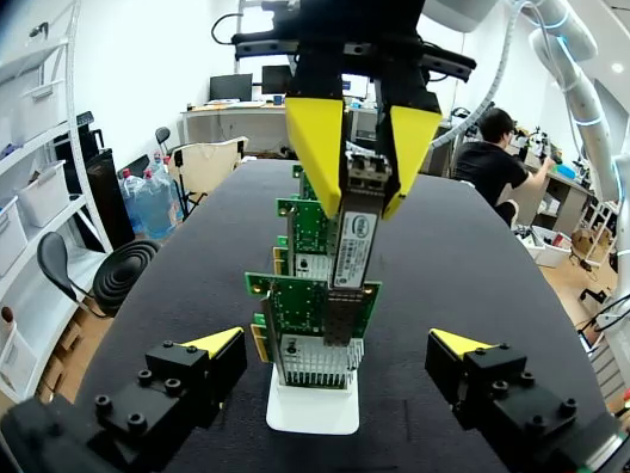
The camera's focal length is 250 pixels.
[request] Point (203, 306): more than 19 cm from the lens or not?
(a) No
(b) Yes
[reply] b
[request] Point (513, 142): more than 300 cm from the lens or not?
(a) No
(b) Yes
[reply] a
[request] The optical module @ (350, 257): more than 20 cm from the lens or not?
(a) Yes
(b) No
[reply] b
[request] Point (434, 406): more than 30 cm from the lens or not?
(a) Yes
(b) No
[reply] b
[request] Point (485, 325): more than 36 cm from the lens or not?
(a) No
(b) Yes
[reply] a
